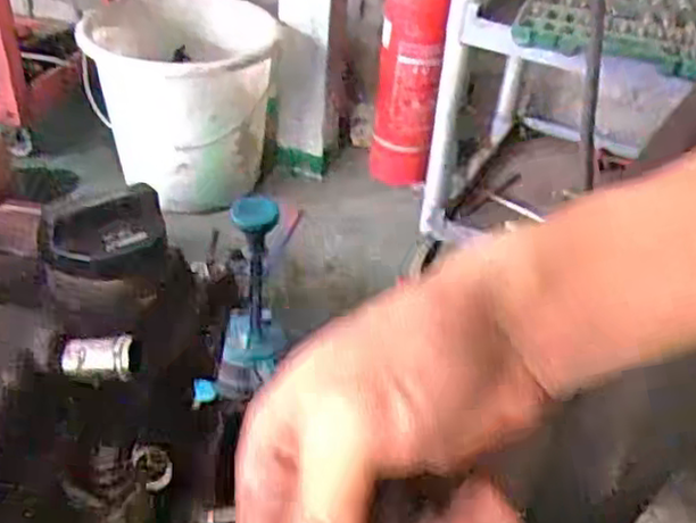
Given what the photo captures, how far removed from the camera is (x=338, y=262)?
4.700ft

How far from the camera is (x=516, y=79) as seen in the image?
1604mm

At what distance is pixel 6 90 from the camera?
145.5 cm

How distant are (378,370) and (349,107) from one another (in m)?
1.62

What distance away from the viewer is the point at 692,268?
25.7 cm

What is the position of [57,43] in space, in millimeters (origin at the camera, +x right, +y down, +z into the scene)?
(-547, -411, 1516)

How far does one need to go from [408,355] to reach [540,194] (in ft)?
4.28

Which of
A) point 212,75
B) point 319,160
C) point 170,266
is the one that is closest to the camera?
point 170,266

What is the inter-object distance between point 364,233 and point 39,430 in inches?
46.93

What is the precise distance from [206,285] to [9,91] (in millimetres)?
1222

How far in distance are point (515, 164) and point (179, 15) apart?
0.70m

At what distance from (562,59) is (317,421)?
999 millimetres

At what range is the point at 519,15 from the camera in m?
1.14

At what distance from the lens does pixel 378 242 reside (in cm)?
147.4

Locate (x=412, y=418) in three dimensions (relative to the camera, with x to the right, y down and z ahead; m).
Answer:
(0.016, 0.040, 0.201)

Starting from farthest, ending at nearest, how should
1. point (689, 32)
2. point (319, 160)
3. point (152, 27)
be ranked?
point (319, 160) → point (152, 27) → point (689, 32)

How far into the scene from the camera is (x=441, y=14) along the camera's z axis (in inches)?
59.90

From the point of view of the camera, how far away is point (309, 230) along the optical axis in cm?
143.6

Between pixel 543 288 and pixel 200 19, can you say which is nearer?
pixel 543 288

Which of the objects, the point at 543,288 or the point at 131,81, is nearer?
the point at 543,288

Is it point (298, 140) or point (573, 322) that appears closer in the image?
point (573, 322)

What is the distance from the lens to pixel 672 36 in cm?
107.9

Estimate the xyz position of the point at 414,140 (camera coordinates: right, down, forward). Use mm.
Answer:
(140, -254, 1657)
